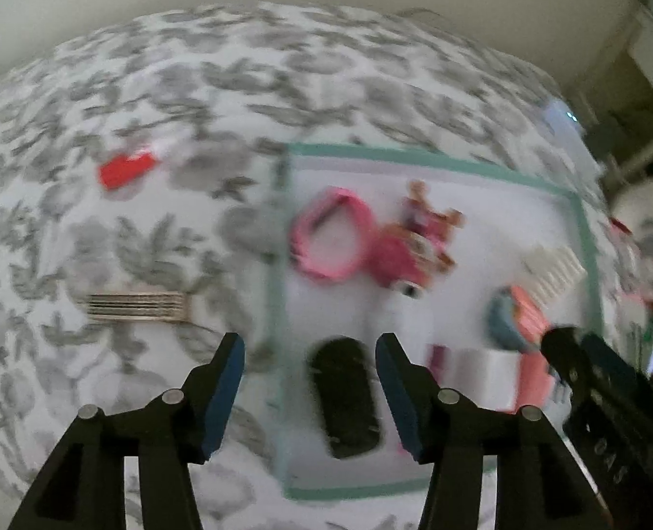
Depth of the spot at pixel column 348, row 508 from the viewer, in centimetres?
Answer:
16.4 cm.
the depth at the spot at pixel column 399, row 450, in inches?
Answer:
7.0 in.
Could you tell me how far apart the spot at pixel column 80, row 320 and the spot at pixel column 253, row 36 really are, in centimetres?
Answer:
34.9 cm.
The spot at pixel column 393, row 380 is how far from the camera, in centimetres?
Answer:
9.4 cm.
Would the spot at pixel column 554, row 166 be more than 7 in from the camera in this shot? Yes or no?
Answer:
Yes.
